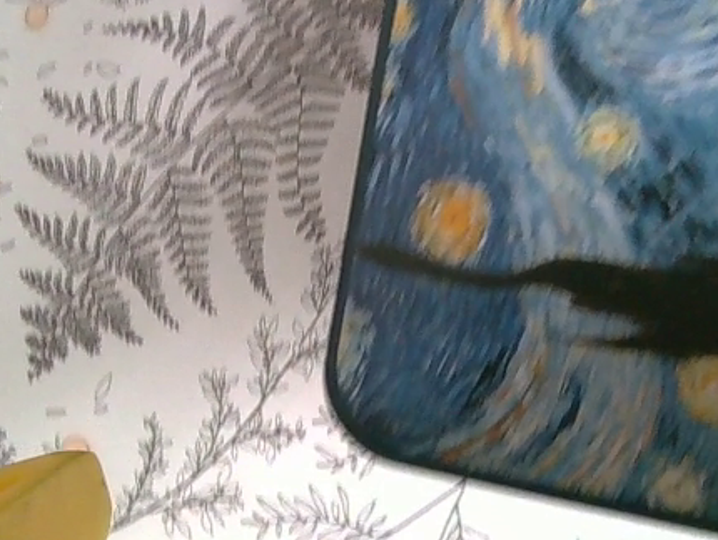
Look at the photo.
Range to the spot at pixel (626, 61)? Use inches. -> 3.7 in
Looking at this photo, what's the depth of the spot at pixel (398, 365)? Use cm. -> 10.4 cm
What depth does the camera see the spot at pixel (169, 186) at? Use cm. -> 20.2 cm
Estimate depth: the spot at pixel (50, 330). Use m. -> 0.212 m
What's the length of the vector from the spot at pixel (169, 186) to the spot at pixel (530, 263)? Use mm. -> 135 mm
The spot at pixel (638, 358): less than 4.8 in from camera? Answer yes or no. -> Yes
